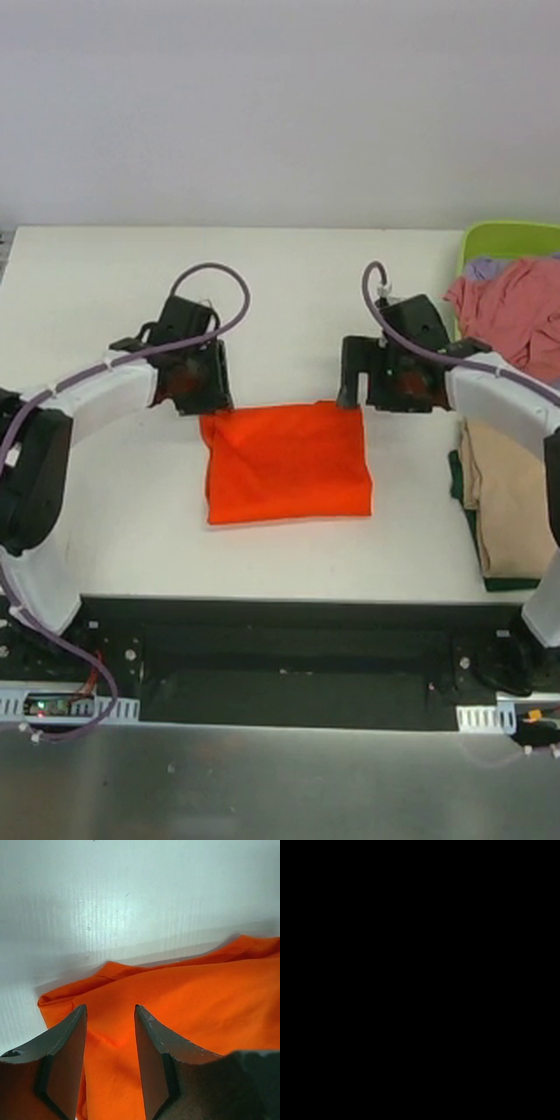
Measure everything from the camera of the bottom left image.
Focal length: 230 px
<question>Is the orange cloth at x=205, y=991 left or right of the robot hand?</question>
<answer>right</answer>
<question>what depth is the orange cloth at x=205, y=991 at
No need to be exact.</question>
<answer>8 inches</answer>
